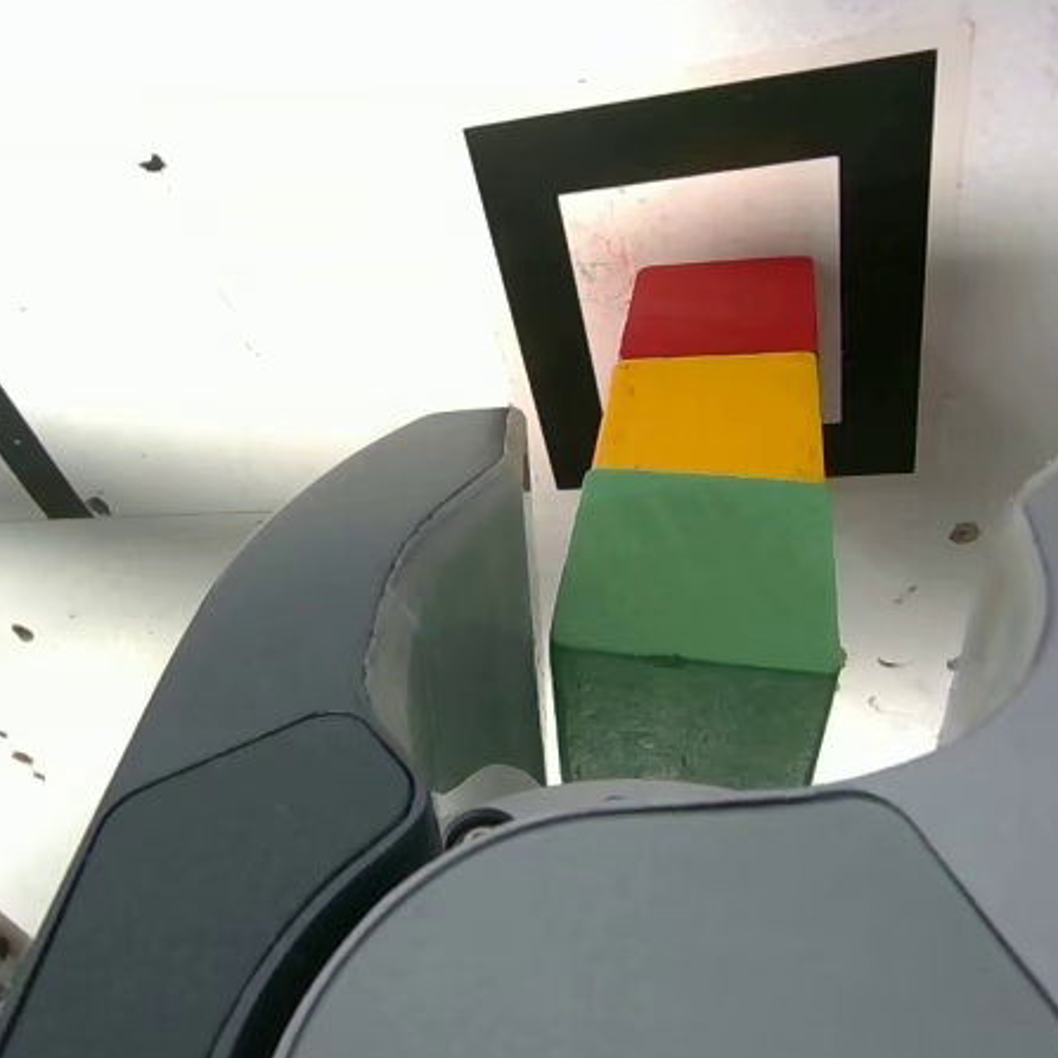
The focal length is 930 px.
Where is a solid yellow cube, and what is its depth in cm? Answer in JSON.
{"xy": [739, 417], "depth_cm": 16.9}
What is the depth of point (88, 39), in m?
0.21
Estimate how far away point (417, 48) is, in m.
0.20
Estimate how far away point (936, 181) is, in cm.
19.4
